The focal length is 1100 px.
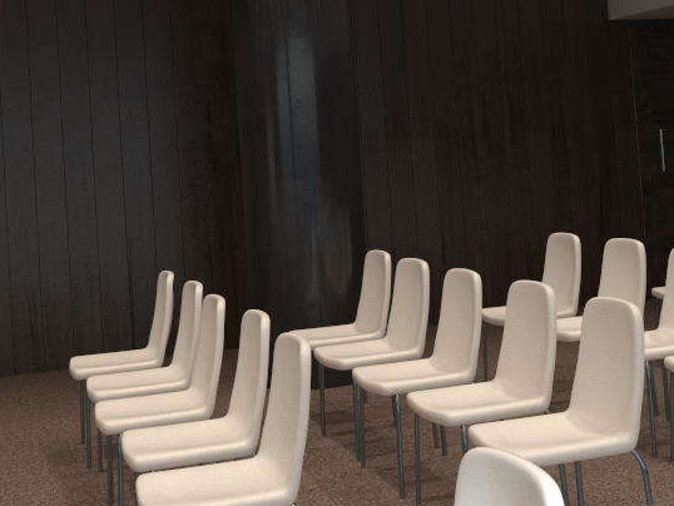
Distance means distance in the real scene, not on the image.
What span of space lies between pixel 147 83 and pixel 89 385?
3573mm

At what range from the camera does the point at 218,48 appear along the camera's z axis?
8426 millimetres

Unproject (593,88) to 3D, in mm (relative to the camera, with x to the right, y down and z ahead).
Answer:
(2235, -1434, 9488)

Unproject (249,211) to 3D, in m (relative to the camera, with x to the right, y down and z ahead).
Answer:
(-0.56, -0.28, 7.11)

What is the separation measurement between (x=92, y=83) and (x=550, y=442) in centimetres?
536

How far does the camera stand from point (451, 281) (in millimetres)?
5241

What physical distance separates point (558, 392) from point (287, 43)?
2.66m

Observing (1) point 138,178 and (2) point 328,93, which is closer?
(2) point 328,93

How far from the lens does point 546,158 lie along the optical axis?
9389mm

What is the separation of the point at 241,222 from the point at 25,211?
162 centimetres

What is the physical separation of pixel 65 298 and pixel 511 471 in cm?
651

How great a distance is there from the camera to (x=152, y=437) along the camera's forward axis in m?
4.23

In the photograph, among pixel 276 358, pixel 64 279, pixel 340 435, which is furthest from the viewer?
pixel 64 279

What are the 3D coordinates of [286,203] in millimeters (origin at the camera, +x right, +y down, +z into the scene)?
(-319, -315, 6923)

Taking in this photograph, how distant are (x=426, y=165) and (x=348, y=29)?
2212 millimetres

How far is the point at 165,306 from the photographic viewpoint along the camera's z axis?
5.70 meters

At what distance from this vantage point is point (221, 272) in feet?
28.1

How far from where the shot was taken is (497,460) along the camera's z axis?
2.17m

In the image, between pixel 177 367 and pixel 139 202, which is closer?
pixel 177 367

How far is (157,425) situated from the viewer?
14.8 feet

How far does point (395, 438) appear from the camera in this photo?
5.77m

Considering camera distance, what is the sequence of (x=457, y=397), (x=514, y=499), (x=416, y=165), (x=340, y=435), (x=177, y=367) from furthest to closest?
(x=416, y=165)
(x=340, y=435)
(x=177, y=367)
(x=457, y=397)
(x=514, y=499)
